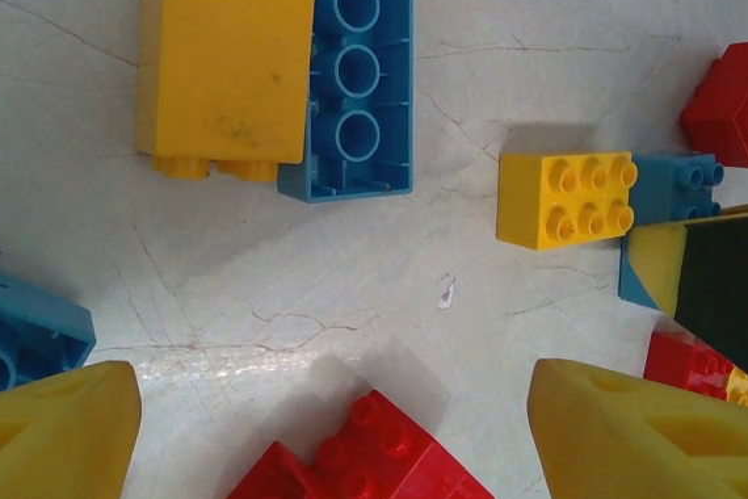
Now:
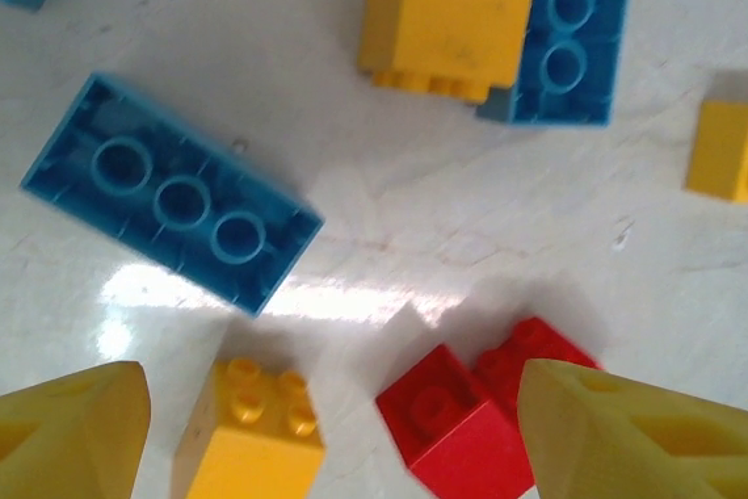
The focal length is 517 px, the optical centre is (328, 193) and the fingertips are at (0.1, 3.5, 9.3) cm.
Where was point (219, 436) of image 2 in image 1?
out of view
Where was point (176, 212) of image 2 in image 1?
out of view
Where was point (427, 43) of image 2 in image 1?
[195, 122]
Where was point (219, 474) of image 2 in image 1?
out of view
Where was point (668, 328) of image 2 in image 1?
[502, 376]
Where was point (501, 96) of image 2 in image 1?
[296, 172]
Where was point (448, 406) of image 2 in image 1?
out of view
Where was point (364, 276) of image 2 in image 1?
[173, 384]
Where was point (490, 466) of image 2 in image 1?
out of view
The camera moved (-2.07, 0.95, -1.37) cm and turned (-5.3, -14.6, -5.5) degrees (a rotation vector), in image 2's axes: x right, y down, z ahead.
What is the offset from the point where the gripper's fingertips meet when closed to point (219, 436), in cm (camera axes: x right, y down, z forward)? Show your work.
Same point in image 1: out of view, so can't triangulate
Estimated depth ≈ 13.0 cm
Right of the camera = (x - centre x) × depth / focal length = (219 - 328) × 13.0 / 517 = -2.7 cm
Down from the camera = (y - centre y) × depth / focal length = (436 - 193) × 13.0 / 517 = 6.1 cm
From the fingertips = (right, down, depth) - fingertips = (-2.7, 6.1, 13.0) - (0.1, 3.5, 9.3) = (-2.8, 2.6, 3.7) cm
If I closed now, would that point be between the fingertips? no
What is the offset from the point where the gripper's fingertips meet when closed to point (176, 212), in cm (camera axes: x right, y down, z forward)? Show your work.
Same point in image 1: out of view, so can't triangulate
Estimated depth ≈ 12.7 cm
Right of the camera = (x - centre x) × depth / focal length = (176 - 328) × 12.7 / 517 = -3.7 cm
Down from the camera = (y - centre y) × depth / focal length = (212 - 193) × 12.7 / 517 = 0.5 cm
From the fingertips = (right, down, depth) - fingertips = (-3.7, 0.5, 12.7) - (0.1, 3.5, 9.3) = (-3.8, -3.0, 3.4) cm
If I closed now, would that point be between the fingertips? no
